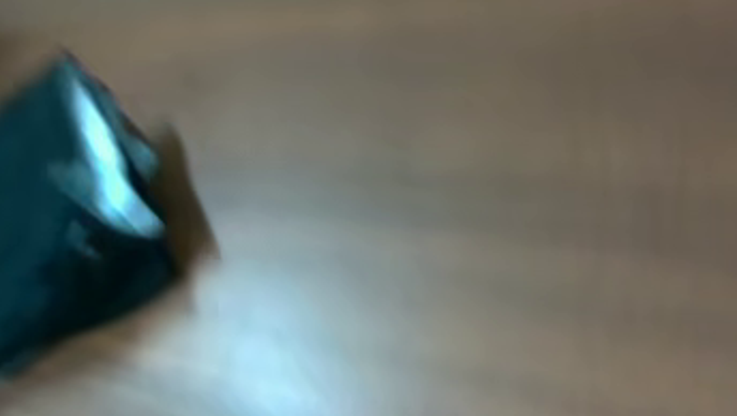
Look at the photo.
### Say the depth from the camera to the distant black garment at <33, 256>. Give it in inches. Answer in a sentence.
In camera coordinates, the distant black garment at <33, 256> has a depth of 20 inches.

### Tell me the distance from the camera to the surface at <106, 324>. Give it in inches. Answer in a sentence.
The camera sees the surface at <106, 324> at a depth of 22 inches.

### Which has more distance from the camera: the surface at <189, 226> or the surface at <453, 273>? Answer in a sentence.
Measured from the camera, the farther of the surface at <453, 273> and the surface at <189, 226> is the surface at <189, 226>.

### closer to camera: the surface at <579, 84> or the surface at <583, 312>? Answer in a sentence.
Of the two, the surface at <579, 84> and the surface at <583, 312>, the one nearest the camera is the surface at <583, 312>.

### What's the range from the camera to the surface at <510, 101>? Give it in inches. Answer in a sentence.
The z-distance from the camera to the surface at <510, 101> is 21 inches.

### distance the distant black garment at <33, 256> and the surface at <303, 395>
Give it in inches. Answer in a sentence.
The distant black garment at <33, 256> and the surface at <303, 395> sit about 9 inches from each other.

